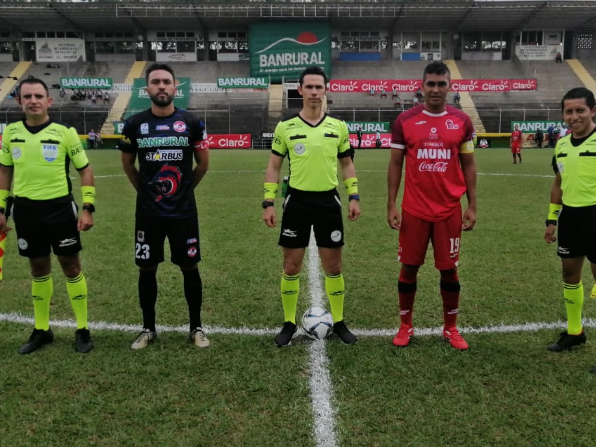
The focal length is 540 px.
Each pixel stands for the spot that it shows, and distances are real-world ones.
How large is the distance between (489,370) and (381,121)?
36.1 metres

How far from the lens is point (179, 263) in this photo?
4.70 meters

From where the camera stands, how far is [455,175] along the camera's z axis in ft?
14.7

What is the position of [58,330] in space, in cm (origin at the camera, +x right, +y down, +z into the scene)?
(-223, 99, 501)

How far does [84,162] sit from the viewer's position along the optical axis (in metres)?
4.68

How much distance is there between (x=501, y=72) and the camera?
48.2 metres

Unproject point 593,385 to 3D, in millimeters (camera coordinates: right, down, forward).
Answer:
(2127, 1169, 3840)

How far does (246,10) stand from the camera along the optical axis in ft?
143

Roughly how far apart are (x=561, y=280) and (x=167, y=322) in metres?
4.55

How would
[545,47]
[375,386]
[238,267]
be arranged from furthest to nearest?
[545,47]
[238,267]
[375,386]

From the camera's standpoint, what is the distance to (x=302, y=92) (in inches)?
185

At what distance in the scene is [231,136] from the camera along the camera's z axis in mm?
36700

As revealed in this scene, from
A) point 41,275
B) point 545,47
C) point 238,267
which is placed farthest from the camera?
point 545,47

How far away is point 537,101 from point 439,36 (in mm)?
11746

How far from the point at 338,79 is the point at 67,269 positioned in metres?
42.9

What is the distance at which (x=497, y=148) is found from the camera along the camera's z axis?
116 ft

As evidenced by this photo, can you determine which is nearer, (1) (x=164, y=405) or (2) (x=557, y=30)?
(1) (x=164, y=405)

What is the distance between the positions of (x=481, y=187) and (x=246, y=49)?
129 ft

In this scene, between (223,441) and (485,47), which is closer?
(223,441)

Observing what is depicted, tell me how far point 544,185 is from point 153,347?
13.4 meters

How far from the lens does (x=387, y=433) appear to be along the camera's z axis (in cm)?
328

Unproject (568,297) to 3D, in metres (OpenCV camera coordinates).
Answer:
(2.29, 0.63, 4.53)
